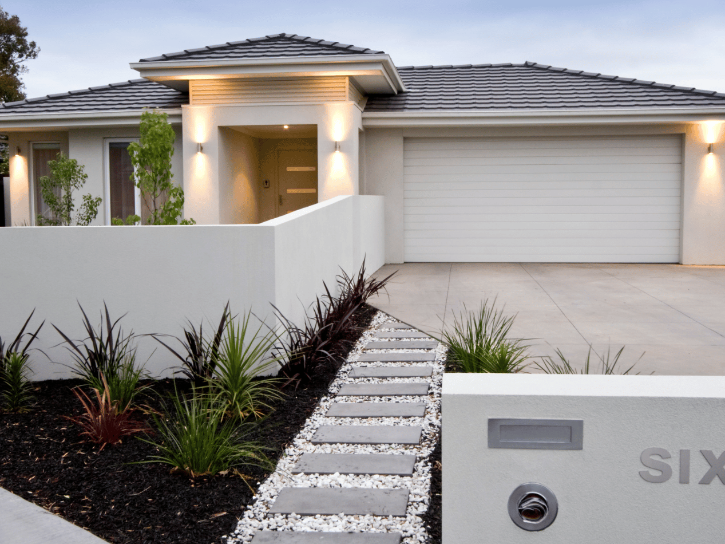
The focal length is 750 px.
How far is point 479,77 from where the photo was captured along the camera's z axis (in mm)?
15440

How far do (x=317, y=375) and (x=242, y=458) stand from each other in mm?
1809

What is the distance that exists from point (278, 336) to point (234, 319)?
0.35 metres

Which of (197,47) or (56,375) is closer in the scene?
(56,375)

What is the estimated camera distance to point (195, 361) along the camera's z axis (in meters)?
5.32

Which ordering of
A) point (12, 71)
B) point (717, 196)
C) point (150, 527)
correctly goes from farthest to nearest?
point (12, 71), point (717, 196), point (150, 527)

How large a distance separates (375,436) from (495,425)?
1.94 meters

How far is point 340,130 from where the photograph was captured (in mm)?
12348

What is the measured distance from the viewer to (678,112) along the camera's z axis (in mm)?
12469

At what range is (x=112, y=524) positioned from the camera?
337cm

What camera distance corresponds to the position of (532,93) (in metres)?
13.7

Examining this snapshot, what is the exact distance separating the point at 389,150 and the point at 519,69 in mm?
4087

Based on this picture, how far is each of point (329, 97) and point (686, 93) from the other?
6301mm

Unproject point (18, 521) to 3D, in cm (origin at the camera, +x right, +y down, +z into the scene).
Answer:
(-154, 112, 334)

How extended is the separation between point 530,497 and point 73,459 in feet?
8.76

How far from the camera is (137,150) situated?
9.53 metres

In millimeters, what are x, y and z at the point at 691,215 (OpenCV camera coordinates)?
(5713, -989, 13076)

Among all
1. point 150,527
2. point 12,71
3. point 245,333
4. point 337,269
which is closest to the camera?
point 150,527

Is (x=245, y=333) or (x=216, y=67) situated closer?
(x=245, y=333)

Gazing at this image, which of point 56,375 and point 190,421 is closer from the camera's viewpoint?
point 190,421

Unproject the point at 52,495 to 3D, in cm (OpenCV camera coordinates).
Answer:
(-153, 110, 368)

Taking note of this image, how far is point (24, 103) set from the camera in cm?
1427

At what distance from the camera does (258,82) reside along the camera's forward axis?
12.5m
